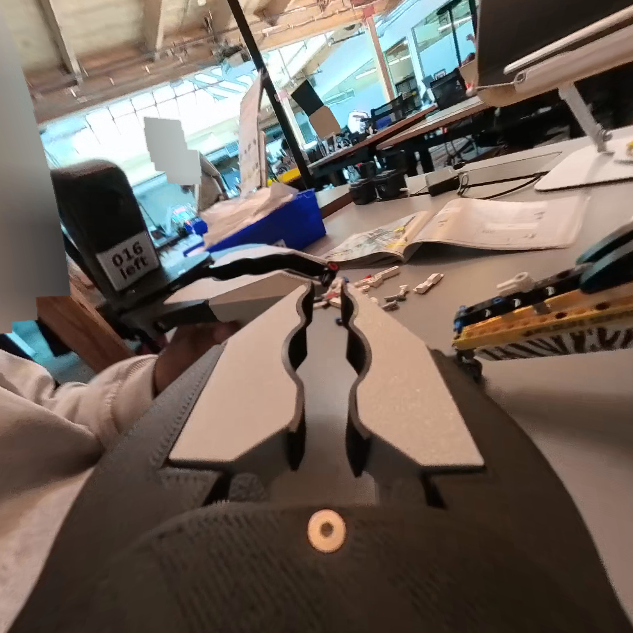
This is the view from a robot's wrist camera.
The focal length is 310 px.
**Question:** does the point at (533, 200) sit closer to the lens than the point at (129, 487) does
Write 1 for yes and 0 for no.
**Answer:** 0

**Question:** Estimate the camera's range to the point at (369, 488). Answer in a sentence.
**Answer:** That's 179 mm.

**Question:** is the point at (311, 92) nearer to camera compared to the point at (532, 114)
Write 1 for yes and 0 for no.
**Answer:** 0

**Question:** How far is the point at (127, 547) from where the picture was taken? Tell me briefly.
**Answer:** Maybe 53 mm.

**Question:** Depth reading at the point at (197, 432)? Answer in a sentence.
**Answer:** It's 71 mm away.

